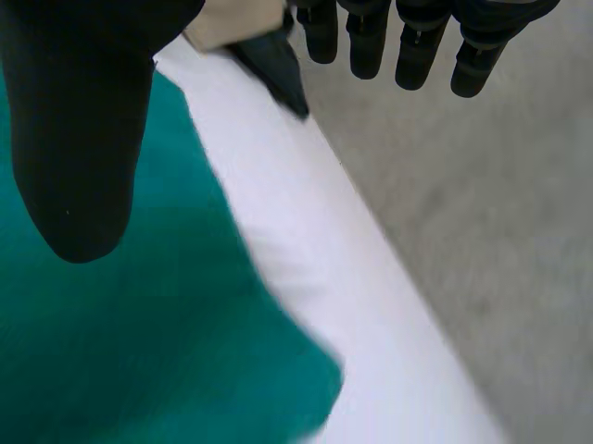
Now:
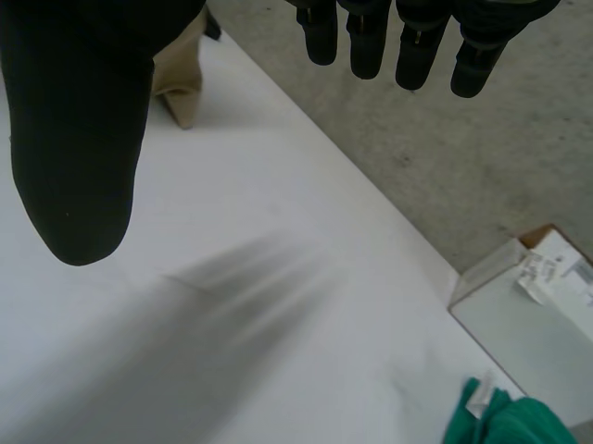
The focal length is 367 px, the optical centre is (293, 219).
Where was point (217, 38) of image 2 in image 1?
[303, 119]
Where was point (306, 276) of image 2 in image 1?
out of view
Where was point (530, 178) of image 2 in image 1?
out of view
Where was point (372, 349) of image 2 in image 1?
out of view
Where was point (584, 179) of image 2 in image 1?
out of view
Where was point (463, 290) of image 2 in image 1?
out of view
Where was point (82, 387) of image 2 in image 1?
out of view
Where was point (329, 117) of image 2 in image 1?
[401, 231]
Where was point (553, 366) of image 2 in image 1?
out of view
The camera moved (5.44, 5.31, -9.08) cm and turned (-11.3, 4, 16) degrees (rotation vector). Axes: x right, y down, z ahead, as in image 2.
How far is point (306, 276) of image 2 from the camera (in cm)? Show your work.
Same point in image 1: out of view, so can't triangulate
Depth ≈ 36.6 cm
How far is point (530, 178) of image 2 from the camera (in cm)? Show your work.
Same point in image 1: out of view, so can't triangulate
Depth ≈ 57.7 cm
